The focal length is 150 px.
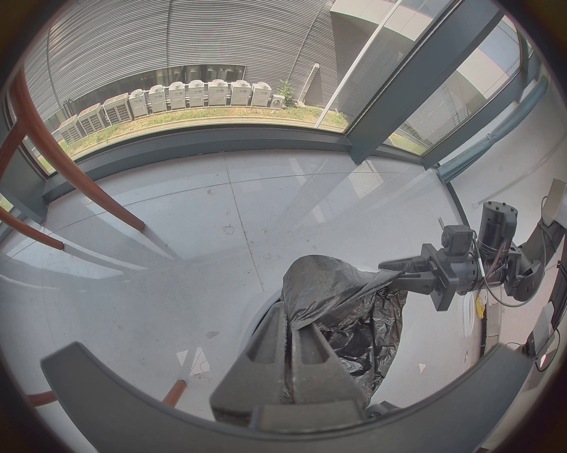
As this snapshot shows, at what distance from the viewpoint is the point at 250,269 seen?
39.6 centimetres

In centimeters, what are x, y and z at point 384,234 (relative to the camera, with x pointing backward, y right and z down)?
(-63.0, 46.6, 3.7)

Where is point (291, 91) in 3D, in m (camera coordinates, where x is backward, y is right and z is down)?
(-0.439, 0.031, -0.485)

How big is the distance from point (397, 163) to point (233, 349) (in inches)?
60.69

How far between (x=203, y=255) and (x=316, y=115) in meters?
0.693

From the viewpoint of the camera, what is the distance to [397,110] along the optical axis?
1.491 ft

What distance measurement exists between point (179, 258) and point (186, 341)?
8.21 inches

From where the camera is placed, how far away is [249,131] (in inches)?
19.98

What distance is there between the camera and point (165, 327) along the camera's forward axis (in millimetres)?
271

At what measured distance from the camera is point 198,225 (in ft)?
1.276

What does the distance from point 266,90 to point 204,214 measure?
45.6 centimetres

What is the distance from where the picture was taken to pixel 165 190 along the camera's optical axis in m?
0.384

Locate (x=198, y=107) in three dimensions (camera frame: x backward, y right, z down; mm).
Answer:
(-376, -275, -386)

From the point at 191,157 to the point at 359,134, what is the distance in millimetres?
774

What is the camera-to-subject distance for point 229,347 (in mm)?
305

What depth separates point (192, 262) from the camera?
351mm

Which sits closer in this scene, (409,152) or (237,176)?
(237,176)

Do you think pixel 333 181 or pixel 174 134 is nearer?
pixel 174 134

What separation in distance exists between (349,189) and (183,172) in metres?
0.656

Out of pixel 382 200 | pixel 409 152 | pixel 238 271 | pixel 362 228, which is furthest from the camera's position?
pixel 409 152

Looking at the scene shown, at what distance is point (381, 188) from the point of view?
2.516 feet

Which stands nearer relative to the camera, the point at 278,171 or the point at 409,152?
the point at 278,171

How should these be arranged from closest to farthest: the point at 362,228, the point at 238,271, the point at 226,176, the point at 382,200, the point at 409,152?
the point at 238,271 < the point at 226,176 < the point at 362,228 < the point at 382,200 < the point at 409,152
